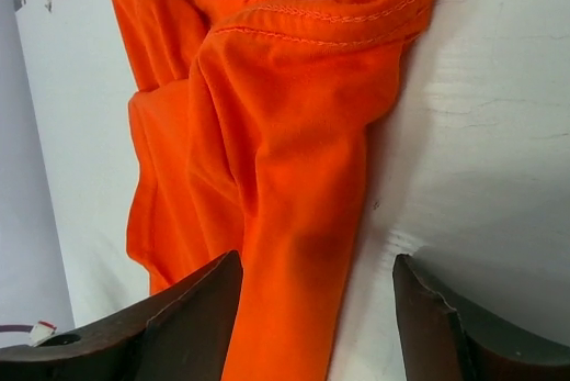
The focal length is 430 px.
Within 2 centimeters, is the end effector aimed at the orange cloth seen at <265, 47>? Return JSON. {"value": false}
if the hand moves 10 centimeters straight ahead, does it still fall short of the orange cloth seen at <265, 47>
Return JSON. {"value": false}
